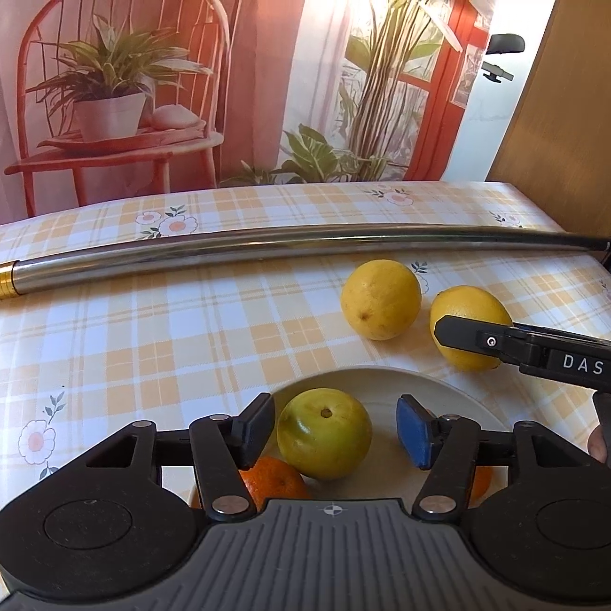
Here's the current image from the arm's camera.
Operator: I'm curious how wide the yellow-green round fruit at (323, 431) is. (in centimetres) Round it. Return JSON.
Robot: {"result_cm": 5}
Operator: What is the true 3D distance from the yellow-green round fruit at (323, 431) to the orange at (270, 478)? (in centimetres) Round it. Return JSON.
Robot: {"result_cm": 3}
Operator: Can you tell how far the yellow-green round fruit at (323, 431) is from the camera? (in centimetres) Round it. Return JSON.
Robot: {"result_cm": 16}
